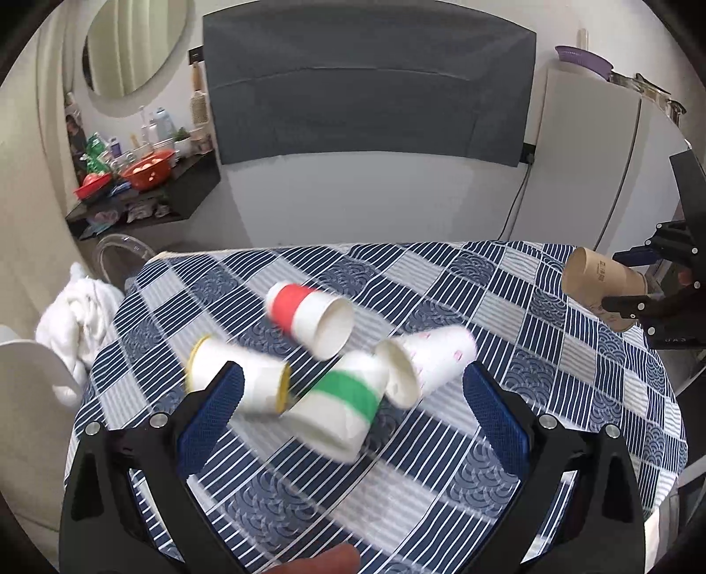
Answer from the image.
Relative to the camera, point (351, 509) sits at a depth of 0.183 meters.
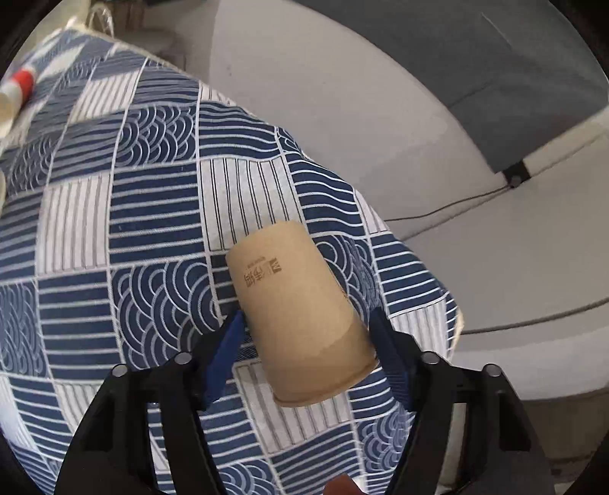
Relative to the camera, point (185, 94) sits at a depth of 0.166 meters.
